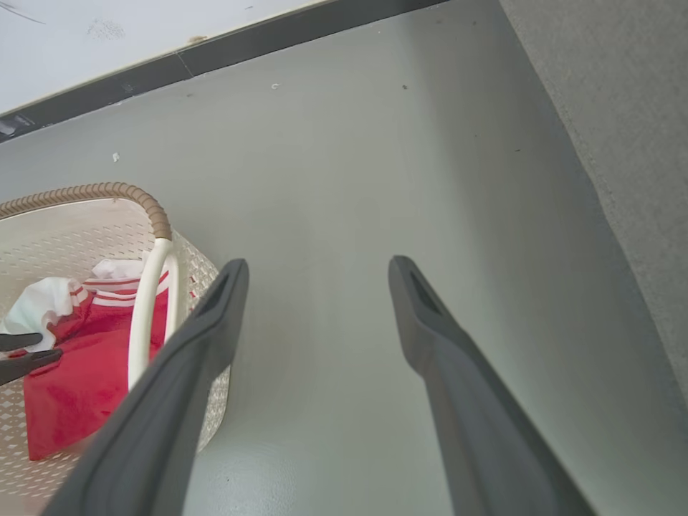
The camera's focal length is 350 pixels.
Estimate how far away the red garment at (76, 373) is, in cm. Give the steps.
Actual span ≈ 15.0 cm
Endpoints: (69, 445), (86, 282)
Span in pixels = √((86 − 69)² + (445 − 282)²) = 164 px
Depth = focal length × actual span ÷ span in pixels = 350 × 15.0 ÷ 164 = 32.0 cm
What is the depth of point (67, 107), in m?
0.542
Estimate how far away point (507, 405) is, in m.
0.061
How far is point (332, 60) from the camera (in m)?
0.452
